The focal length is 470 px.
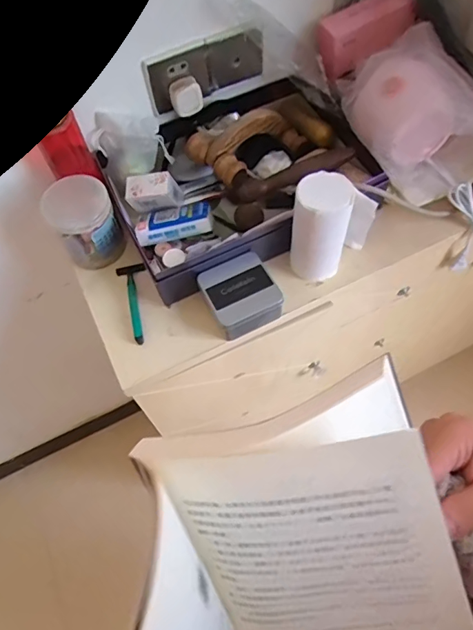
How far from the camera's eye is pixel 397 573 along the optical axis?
0.22 m

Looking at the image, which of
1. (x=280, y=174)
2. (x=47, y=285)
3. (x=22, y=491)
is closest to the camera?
(x=280, y=174)

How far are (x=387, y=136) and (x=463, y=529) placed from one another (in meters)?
0.50

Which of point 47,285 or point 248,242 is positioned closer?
point 248,242

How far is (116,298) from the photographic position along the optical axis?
65.4 cm

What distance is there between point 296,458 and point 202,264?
42.8cm

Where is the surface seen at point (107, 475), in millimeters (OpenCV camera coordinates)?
(-450, 560, 1641)

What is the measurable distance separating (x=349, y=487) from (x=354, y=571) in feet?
0.18

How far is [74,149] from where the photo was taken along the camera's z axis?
63.5cm

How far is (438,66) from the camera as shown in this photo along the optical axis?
61.4cm

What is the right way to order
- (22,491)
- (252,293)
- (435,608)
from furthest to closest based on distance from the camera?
(22,491) → (252,293) → (435,608)

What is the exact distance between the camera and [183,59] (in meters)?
0.66

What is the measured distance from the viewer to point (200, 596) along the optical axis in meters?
0.21

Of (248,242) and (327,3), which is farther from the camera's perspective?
(327,3)

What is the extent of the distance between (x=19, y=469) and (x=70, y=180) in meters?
1.29

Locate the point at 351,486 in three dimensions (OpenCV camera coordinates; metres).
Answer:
(0.050, 0.074, 0.203)

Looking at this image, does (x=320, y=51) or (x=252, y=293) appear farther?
(x=320, y=51)

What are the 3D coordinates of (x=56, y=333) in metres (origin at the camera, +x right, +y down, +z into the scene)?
(-0.605, 0.064, 1.588)

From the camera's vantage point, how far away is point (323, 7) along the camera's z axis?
69.3 centimetres

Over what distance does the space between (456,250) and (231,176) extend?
36.7 centimetres

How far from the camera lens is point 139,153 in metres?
0.69

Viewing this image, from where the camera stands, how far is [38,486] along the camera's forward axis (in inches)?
63.70

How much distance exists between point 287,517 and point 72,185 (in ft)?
1.76
